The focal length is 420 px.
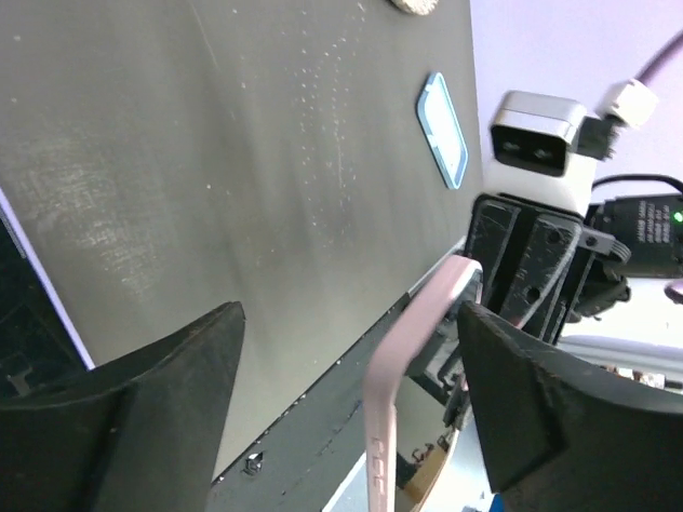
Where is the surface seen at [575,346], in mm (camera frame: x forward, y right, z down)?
(743, 418, 161)

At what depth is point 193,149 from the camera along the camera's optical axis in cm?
26.5

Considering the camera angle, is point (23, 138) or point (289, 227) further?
point (289, 227)

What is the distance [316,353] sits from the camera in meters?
0.376

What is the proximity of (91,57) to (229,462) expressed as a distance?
268 millimetres

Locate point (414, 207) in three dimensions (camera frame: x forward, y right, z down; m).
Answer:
(0.519, 0.090, -0.059)

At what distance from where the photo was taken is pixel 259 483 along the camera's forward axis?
1.059ft

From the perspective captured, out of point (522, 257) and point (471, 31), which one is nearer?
point (522, 257)

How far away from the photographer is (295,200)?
1.130 ft

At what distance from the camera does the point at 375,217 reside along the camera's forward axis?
447 millimetres

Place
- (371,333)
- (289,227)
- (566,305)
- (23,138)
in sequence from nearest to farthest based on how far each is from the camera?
(23,138), (566,305), (289,227), (371,333)

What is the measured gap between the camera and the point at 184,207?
0.860 ft

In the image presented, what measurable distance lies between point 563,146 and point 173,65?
0.732 ft

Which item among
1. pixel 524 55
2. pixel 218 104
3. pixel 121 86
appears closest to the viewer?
pixel 121 86

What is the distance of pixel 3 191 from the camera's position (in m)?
0.187

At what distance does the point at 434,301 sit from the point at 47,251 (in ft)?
0.602

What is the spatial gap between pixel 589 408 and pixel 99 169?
237 mm

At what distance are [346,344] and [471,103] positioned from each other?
46.2cm

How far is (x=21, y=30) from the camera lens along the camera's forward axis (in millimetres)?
190

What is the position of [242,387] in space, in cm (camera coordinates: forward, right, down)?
(30.8, -7.2, 9.6)

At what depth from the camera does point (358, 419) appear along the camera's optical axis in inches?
16.86

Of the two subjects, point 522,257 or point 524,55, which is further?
point 524,55

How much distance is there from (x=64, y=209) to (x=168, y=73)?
0.327 ft
